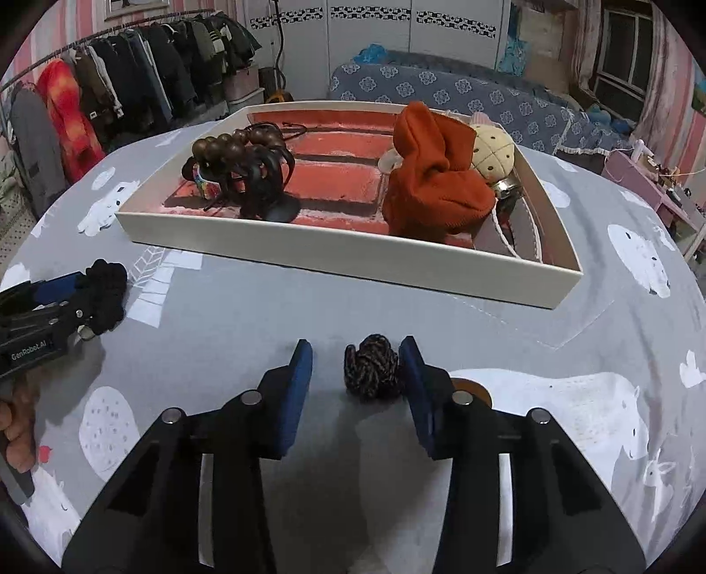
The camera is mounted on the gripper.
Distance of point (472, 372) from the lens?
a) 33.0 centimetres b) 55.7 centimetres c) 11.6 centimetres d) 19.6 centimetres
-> c
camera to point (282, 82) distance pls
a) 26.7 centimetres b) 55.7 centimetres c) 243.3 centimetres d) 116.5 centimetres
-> c
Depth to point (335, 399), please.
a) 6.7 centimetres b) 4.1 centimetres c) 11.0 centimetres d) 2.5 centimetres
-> c
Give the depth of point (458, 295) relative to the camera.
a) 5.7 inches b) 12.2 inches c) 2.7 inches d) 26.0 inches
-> a
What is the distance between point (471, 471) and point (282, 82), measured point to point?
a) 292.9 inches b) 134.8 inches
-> b
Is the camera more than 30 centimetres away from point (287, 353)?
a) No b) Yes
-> a
